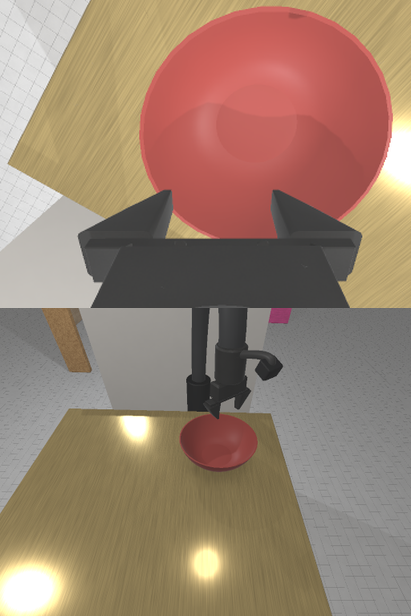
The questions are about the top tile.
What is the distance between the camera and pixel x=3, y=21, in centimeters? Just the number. 86
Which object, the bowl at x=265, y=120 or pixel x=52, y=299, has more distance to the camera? pixel x=52, y=299
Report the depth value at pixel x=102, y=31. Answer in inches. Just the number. 9
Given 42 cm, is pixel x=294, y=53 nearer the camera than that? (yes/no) Yes.
